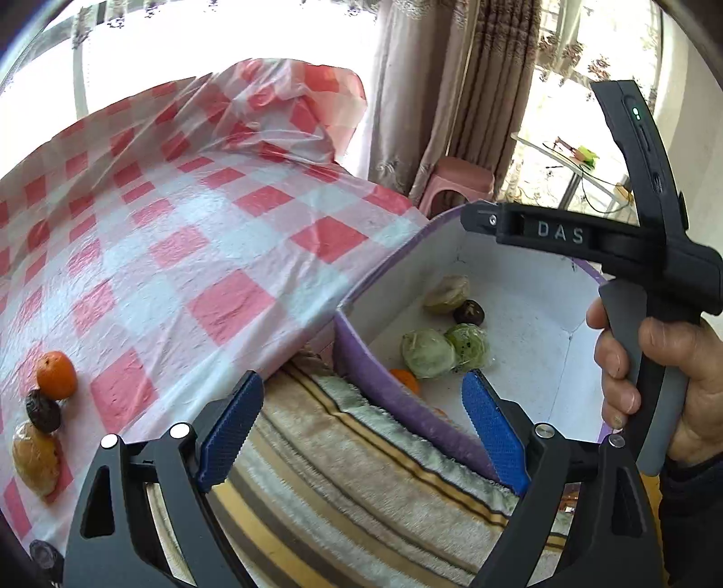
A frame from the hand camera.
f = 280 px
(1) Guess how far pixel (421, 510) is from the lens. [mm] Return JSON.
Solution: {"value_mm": 113}
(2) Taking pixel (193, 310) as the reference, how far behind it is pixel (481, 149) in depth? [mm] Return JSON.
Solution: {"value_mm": 1072}
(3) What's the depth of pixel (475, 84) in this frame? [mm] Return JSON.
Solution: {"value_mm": 1047}
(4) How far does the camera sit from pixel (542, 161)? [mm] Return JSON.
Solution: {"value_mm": 1294}
